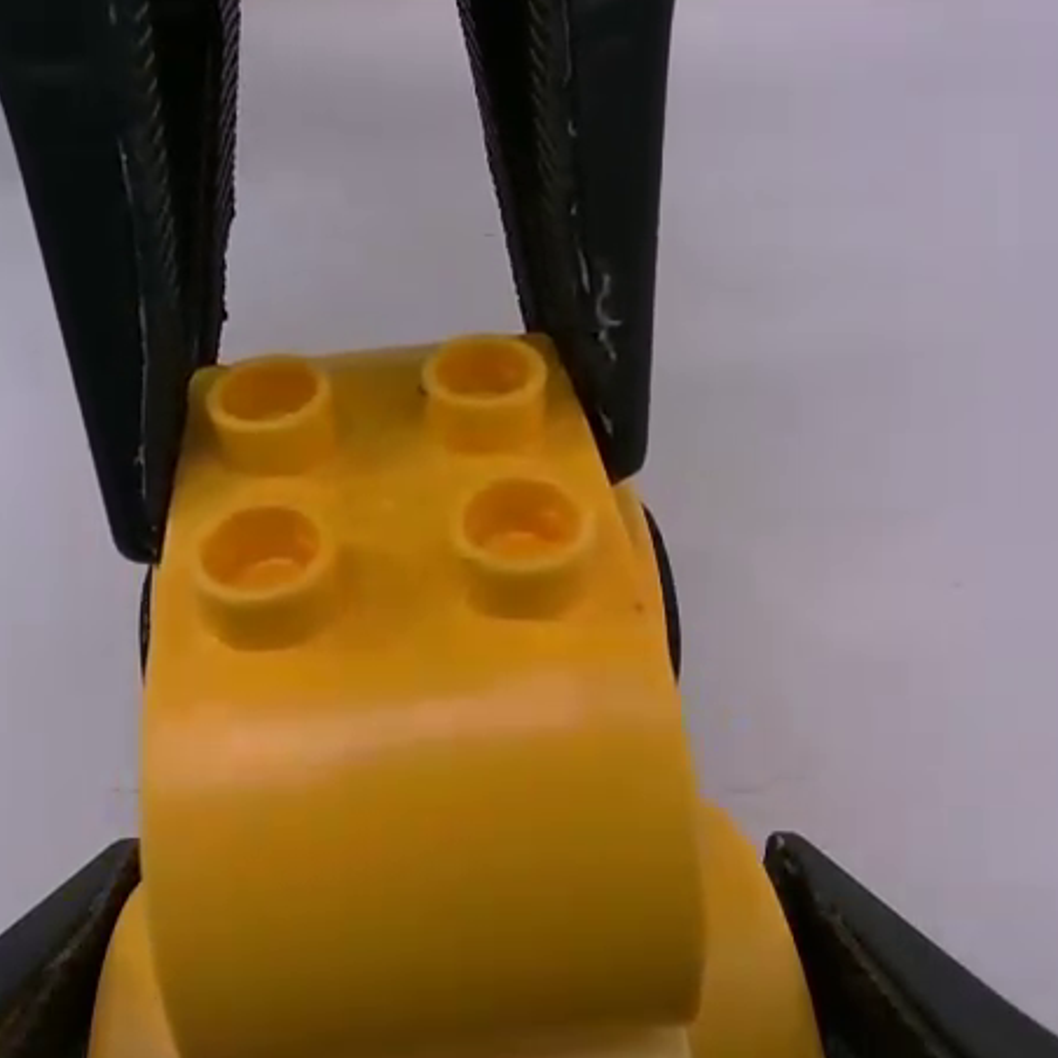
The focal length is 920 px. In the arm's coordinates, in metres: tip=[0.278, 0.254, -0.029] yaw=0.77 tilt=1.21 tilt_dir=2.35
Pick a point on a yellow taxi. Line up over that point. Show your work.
Yellow taxi: pixel (422, 850)
Spot straight below the gripper: (466, 892)
Gap right in the picture ≈ -0.002 m
Gap up in the picture ≈ -0.013 m (measured in the arm's xy plane; from this camera angle, the point appears above the landing spot)
Picture right, in the arm's axes = (cos(yaw), sin(yaw)) = (cos(0.77), sin(0.77)) = (0.718, 0.696)
Picture up, in the arm's axes = (-sin(yaw), cos(yaw)) = (-0.696, 0.718)
Move = gap right · picture right + gap up · picture up = -0.002 · (0.718, 0.696) + (-0.013) · (-0.696, 0.718) = (0.008, -0.011) m
Target = tip + move = (0.278, 0.254) + (0.008, -0.011) = (0.286, 0.243) m
Distance to move = √(0.008² + (-0.011)²) = 0.014 m
Lined up before the move (within 0.02 m)? 0.014 < 0.02, so yes
